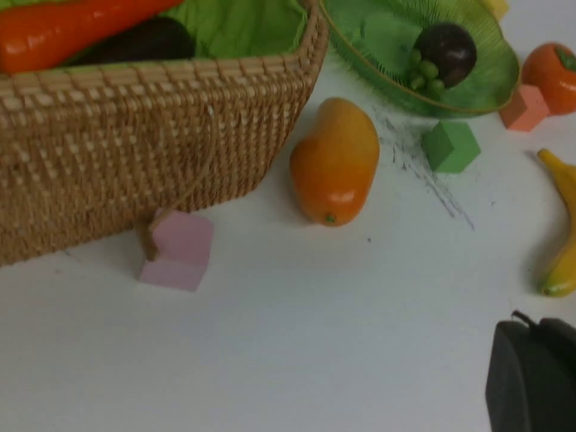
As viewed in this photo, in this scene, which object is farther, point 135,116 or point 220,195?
point 220,195

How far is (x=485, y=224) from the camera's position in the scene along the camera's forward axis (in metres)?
0.490

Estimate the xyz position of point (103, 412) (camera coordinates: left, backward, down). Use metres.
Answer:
(0.097, -0.291, 0.104)

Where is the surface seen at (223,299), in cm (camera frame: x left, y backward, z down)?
(4.1, -35.1, 5.4)

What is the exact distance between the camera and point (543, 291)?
0.449 metres

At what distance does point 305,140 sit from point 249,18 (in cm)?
9.6

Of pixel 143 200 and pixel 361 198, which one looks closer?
pixel 143 200

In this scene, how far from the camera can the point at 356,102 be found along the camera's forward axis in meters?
0.512

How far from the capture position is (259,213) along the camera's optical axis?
398mm

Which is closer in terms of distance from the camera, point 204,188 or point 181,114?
point 181,114

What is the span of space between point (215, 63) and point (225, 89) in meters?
0.014

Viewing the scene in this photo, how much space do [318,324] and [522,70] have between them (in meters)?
0.437

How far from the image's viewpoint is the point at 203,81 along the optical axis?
276mm

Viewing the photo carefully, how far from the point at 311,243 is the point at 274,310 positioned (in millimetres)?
65

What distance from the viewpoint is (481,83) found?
585mm

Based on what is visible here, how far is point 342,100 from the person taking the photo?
423 mm

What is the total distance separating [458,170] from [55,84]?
374 millimetres

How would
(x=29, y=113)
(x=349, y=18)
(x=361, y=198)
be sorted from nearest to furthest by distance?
(x=29, y=113) → (x=361, y=198) → (x=349, y=18)

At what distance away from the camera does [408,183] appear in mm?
479

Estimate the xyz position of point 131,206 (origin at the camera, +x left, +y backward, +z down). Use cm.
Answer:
(9.3, -32.7, -0.5)

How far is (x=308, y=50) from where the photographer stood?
323 millimetres

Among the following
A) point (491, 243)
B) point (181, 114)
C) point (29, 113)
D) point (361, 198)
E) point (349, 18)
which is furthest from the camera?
point (349, 18)

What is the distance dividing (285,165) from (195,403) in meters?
0.196
